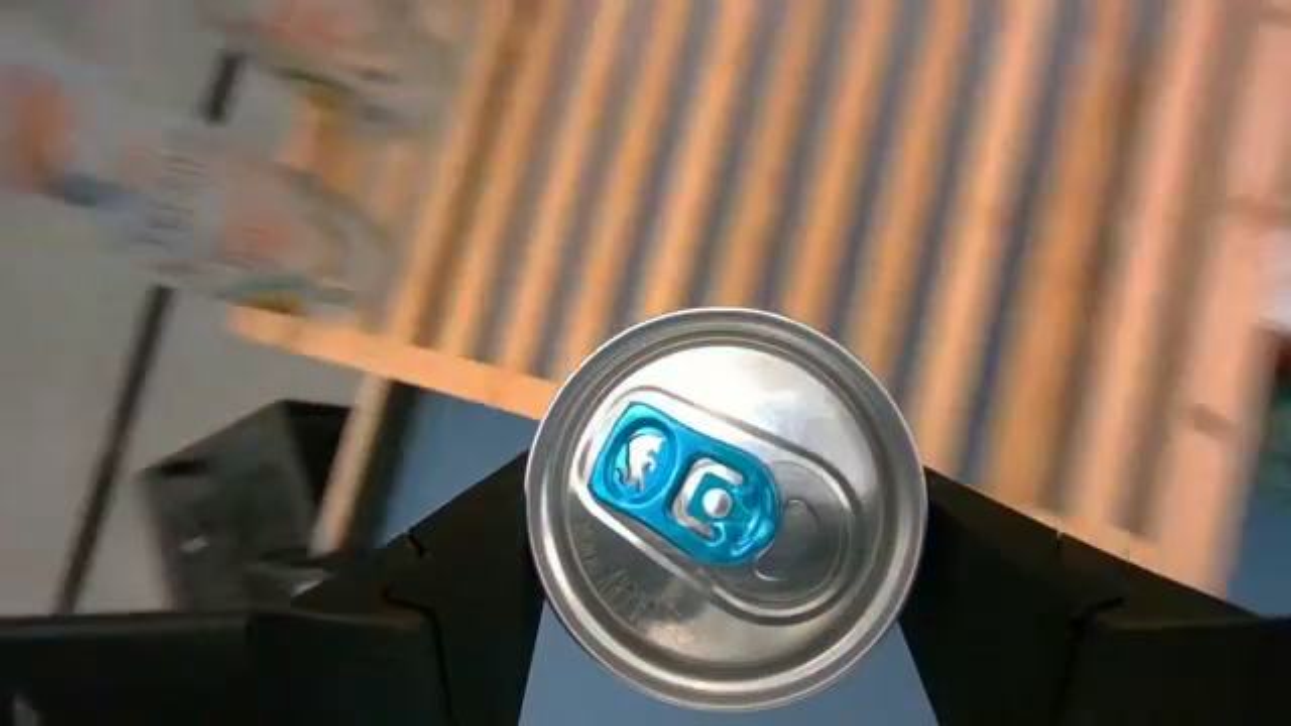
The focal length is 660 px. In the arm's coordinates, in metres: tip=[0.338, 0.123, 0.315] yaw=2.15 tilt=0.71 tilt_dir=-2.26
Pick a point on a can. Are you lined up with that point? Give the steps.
Can: at (729, 495)
Going straight down, the gripper lands at: (712, 483)
Offset right in the picture ≈ 0.005 m
Offset up in the picture ≈ -0.005 m
Picture right, in the arm's axes = (cos(yaw), sin(yaw)) = (cos(2.15), sin(2.15)) = (-0.547, 0.837)
Picture up, in the arm's axes = (-sin(yaw), cos(yaw)) = (-0.837, -0.547)
Move = offset right × picture right + offset up × picture up = 0.005 × (-0.547, 0.837) + (-0.005) × (-0.837, -0.547) = (0.001, 0.007) m
Goal = tip + move = (0.338, 0.123) + (0.001, 0.007) = (0.339, 0.130) m
Distance to move = √(0.001² + 0.007²) = 0.007 m
Lined up (within 0.02 m)? 0.007 < 0.02, so yes
